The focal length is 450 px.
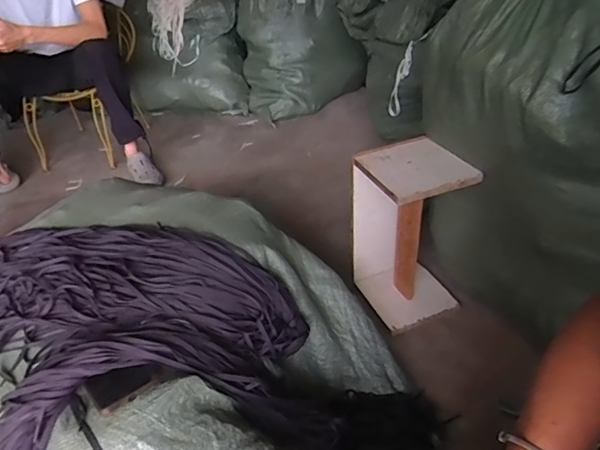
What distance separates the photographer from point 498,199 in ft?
3.117

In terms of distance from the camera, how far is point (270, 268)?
2.994 feet

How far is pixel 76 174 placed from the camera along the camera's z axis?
6.774 ft

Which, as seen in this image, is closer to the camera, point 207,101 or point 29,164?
point 29,164

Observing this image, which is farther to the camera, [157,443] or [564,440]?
[157,443]

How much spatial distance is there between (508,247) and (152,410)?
771mm

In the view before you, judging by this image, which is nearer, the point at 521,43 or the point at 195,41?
the point at 521,43

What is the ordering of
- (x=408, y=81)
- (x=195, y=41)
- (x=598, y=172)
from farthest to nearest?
(x=195, y=41) → (x=408, y=81) → (x=598, y=172)

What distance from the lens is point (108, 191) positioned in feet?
3.674

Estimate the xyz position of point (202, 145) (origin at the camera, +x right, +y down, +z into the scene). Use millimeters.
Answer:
(-456, -373, 2085)

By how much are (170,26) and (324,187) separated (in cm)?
137.0

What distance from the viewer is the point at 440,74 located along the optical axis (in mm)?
1011

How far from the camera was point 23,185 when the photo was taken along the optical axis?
6.572 ft

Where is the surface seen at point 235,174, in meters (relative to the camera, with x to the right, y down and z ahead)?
(-0.300, -0.232, 2.070)

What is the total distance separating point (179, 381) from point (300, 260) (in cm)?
45.8

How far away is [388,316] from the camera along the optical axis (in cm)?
118.2

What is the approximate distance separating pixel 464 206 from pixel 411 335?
0.356 meters

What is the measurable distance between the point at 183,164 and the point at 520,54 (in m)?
1.529

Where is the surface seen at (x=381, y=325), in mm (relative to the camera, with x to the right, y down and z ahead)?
(219, 269, 1192)

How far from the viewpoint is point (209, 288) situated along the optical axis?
30.71 inches

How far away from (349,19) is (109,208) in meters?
1.375

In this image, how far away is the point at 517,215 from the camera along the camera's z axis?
918mm

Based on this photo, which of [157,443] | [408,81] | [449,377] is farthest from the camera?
[408,81]
